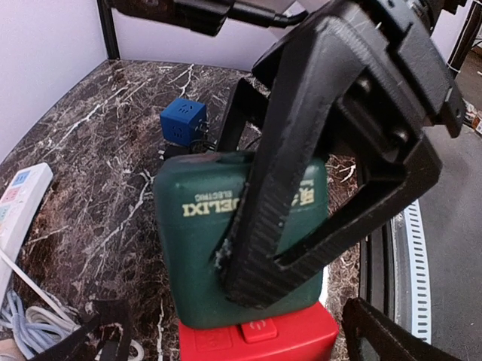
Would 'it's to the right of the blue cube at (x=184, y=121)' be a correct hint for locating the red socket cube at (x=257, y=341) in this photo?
Yes
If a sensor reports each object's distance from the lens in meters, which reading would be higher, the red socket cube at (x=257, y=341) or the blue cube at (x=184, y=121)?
The blue cube
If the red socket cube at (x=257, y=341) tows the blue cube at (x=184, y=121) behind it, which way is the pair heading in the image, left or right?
Right
